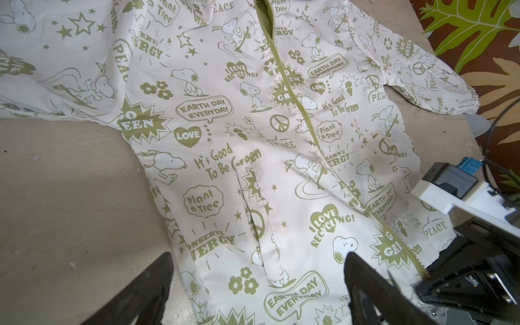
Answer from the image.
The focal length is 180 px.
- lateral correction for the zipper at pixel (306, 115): Right.
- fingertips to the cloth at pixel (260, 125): 193 mm.
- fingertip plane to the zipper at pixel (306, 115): 230 mm.
